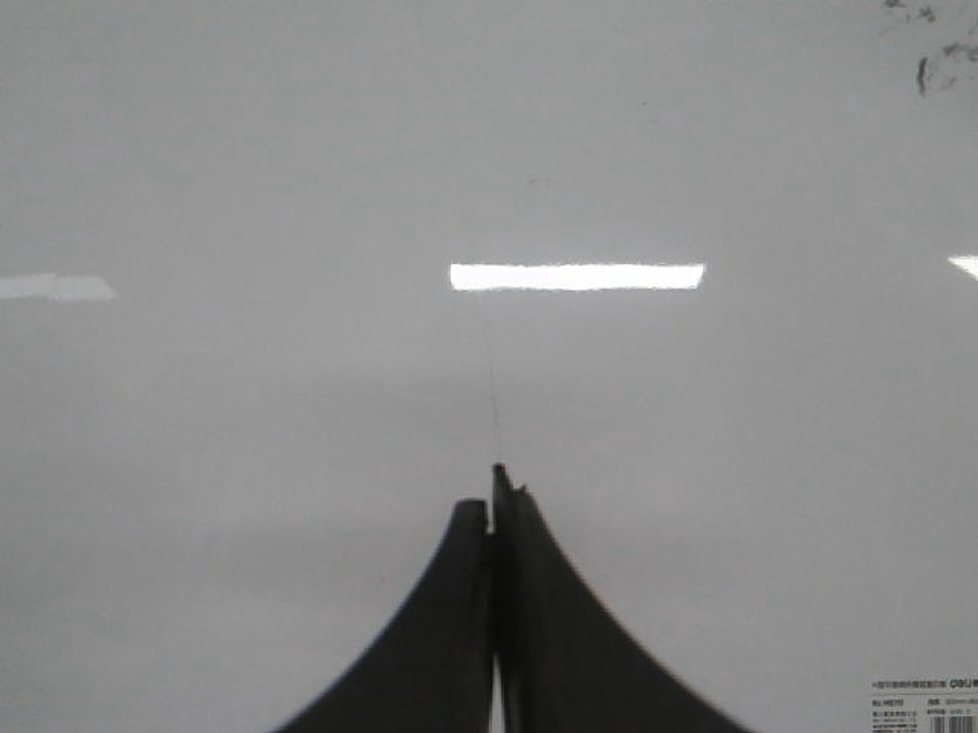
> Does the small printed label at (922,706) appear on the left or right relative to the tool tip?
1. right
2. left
1.
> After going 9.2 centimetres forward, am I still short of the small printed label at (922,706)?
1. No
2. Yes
2.
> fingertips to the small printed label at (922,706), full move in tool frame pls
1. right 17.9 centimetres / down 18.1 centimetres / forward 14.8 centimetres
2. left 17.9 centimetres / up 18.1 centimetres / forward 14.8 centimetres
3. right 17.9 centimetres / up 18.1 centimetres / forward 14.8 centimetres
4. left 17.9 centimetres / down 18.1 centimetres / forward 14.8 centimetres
1.
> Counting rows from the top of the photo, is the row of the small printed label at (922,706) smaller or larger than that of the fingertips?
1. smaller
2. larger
2.
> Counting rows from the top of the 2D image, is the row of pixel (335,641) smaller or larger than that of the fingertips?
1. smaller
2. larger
2.
